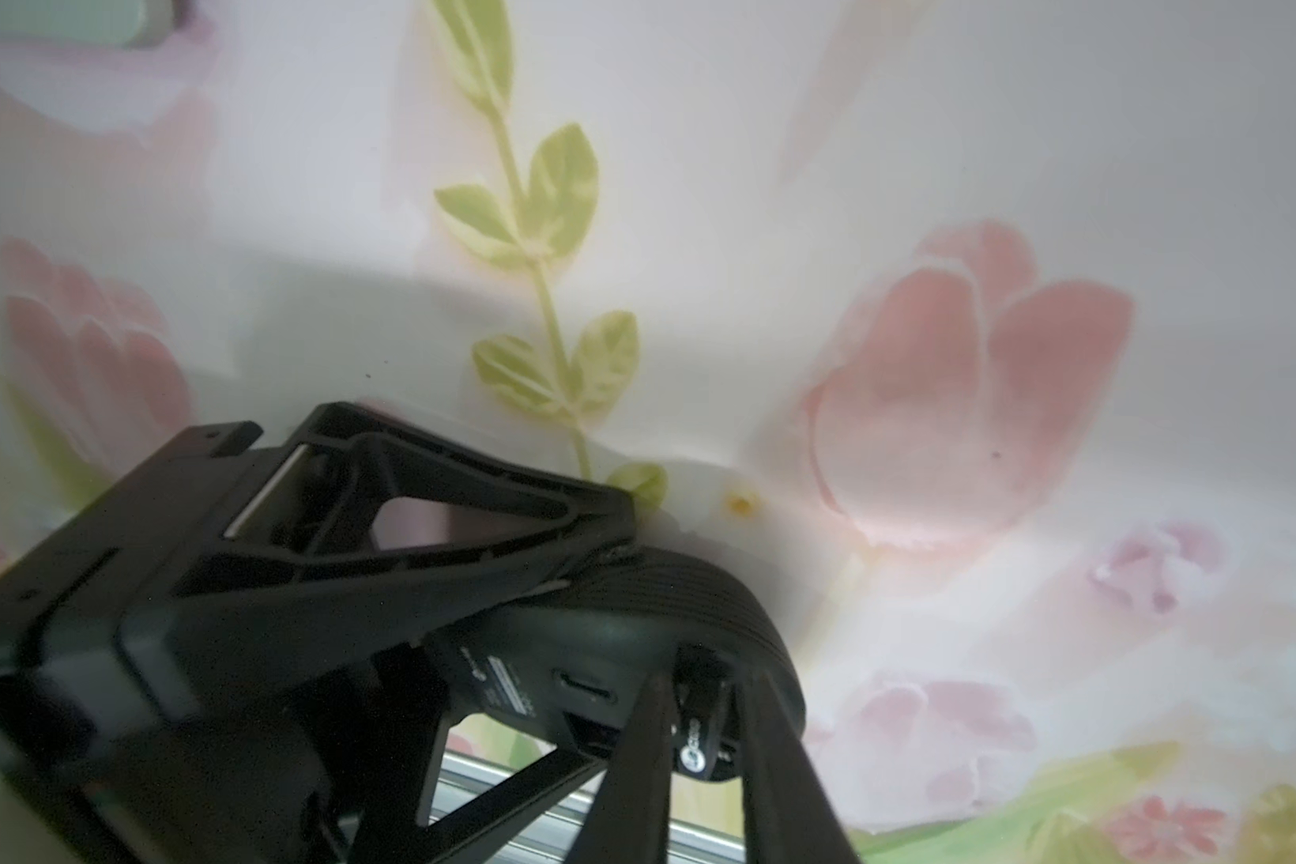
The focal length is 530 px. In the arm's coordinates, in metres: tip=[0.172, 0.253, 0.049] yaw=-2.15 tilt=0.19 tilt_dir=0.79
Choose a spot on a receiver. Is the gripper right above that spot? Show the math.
Receiver: pixel (695, 748)
Spot straight below the gripper: (714, 652)
Offset right in the image ≈ -0.002 m
Offset up in the image ≈ -0.014 m
Image right, in the arm's axes = (cos(yaw), sin(yaw)) = (cos(-2.15), sin(-2.15)) = (-0.547, -0.837)
Image up, in the arm's axes = (-sin(yaw), cos(yaw)) = (0.837, -0.547)
Move = offset right * image right + offset up * image up = -0.002 * (-0.547, -0.837) + (-0.014) * (0.837, -0.547) = (-0.011, 0.009) m
New position = tip + move = (0.172, 0.253) + (-0.011, 0.009) = (0.161, 0.262) m
Length of the move = sqrt((-0.011)^2 + 0.009^2) = 0.014 m
Lined up (within 0.02 m)? 0.014 < 0.02, so yes
